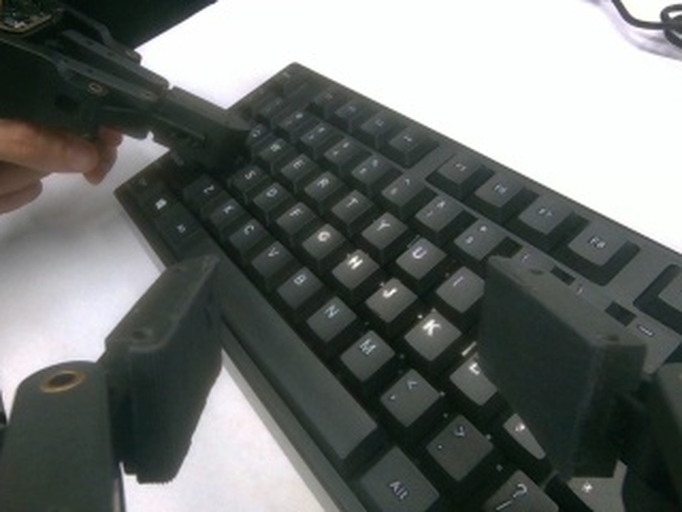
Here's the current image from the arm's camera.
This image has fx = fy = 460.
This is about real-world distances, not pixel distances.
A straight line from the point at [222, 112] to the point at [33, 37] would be 81 mm long.
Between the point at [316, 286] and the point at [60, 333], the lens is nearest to the point at [316, 286].
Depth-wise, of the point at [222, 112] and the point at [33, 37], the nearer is the point at [33, 37].
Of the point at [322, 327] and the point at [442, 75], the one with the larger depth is the point at [442, 75].
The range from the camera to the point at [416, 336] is 149 mm.
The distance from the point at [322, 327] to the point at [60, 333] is 133 mm.
